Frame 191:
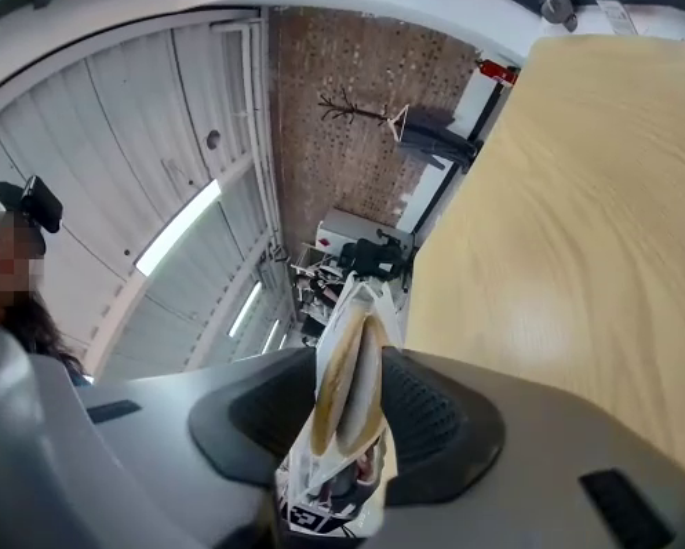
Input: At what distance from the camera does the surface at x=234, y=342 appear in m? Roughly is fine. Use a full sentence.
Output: The distance from the camera to the surface at x=234, y=342 is 4.7 meters.
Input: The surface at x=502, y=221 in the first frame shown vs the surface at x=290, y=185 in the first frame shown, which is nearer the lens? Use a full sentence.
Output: Of the surface at x=290, y=185 in the first frame shown and the surface at x=502, y=221 in the first frame shown, the one nearer the lens is the surface at x=502, y=221 in the first frame shown.
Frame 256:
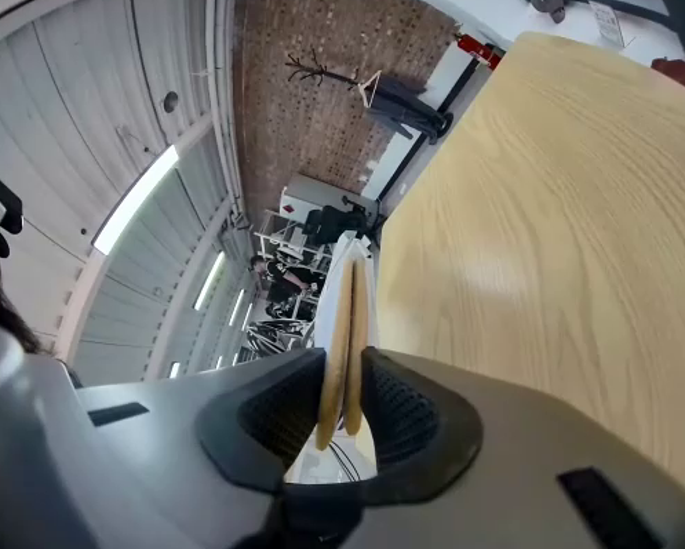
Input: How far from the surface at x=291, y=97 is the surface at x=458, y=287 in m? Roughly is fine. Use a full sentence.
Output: The surface at x=291, y=97 lies at a distance from the surface at x=458, y=287 of about 2.9 meters.
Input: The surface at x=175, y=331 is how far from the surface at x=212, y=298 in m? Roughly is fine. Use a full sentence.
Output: distance from the surface at x=212, y=298 to the surface at x=175, y=331 is roughly 1.5 meters
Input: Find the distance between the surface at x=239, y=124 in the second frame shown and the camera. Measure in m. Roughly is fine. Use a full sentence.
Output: From where the picture was taken, the surface at x=239, y=124 in the second frame shown is about 2.4 meters away.
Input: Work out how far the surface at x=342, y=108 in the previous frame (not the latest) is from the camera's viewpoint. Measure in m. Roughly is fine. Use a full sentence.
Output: The picture puts the surface at x=342, y=108 in the previous frame (not the latest) at a depth of 1.8 meters.
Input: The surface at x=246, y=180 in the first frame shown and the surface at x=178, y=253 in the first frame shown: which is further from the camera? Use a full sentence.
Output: For the surface at x=246, y=180 in the first frame shown versus the surface at x=178, y=253 in the first frame shown, the deeper object is the surface at x=246, y=180 in the first frame shown.
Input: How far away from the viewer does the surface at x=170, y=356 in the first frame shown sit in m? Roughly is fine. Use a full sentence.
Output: Along the camera's viewing axis, the surface at x=170, y=356 in the first frame shown is 2.5 meters out.
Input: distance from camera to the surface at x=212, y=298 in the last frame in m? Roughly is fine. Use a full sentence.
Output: Seen from the camera, the surface at x=212, y=298 in the last frame lies at a depth of 4.7 meters.
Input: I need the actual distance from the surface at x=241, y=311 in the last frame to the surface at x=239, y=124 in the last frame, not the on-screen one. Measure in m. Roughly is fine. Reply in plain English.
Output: Straight-line distance, the surface at x=241, y=311 in the last frame to the surface at x=239, y=124 in the last frame: 4.3 meters.
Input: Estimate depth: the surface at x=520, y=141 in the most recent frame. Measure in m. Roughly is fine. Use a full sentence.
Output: The camera sees the surface at x=520, y=141 in the most recent frame at a depth of 0.2 meters.
